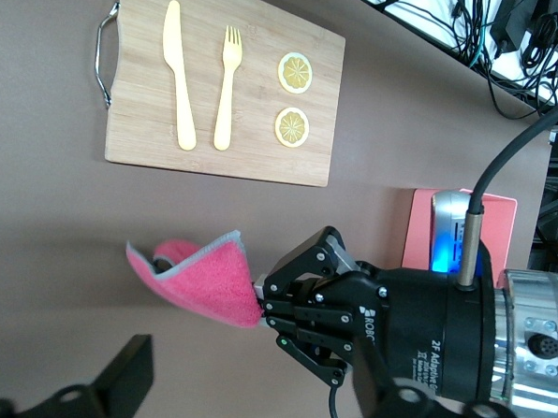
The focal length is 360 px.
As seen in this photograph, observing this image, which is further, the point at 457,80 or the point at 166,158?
the point at 457,80

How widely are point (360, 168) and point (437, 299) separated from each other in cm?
46.7

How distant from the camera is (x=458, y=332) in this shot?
21.9 centimetres

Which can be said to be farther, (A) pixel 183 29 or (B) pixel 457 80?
(B) pixel 457 80

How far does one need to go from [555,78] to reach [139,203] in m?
1.217

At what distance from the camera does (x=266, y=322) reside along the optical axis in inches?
11.05

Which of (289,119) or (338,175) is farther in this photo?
(338,175)

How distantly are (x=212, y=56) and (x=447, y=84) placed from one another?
55.8cm

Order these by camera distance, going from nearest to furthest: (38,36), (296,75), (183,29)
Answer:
(38,36) → (183,29) → (296,75)

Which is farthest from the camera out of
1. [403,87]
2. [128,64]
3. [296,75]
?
[403,87]

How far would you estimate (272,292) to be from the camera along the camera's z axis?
0.271m

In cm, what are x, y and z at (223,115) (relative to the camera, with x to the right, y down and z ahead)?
(-7.6, -12.8, 49.4)

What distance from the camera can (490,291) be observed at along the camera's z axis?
0.738ft

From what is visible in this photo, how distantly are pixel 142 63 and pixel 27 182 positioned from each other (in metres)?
0.188

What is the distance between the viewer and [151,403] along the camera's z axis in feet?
1.666

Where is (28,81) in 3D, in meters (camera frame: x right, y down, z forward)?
(-0.264, -0.134, 0.378)

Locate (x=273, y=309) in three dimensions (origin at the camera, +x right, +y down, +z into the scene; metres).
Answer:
(-0.004, 0.075, 0.273)

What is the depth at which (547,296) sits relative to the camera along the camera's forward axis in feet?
0.709

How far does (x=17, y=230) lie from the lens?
15.39 inches

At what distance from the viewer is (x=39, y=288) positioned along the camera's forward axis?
411mm

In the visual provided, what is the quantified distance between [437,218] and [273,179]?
33.5 centimetres

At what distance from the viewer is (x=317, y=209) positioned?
2.073 ft

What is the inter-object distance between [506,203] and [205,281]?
0.816 metres
